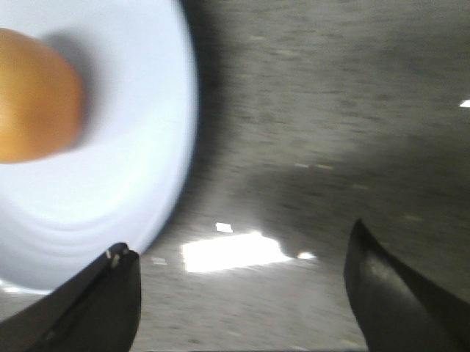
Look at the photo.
Would the NumPy slice img[:, :img.shape[1] // 2] include the part of the plate @ x=105, y=192?
[1] no [2] yes
[2] yes
Which side should I shove the orange @ x=41, y=88 from, left or right, so it slides out of the frame across the more distant side edge?
[1] left [2] right
[1] left
